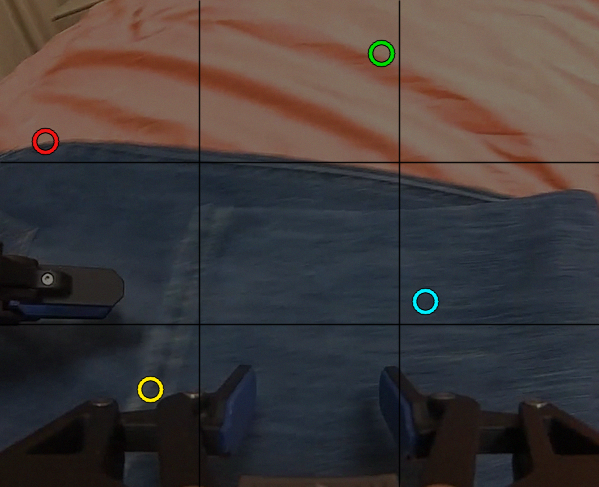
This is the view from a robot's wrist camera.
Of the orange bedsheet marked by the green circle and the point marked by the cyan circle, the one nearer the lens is the point marked by the cyan circle.
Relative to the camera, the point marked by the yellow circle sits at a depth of 20 cm.
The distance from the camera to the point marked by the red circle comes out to 38 cm.
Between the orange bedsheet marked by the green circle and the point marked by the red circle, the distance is 35 cm.
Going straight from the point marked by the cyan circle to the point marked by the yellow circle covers 15 cm.
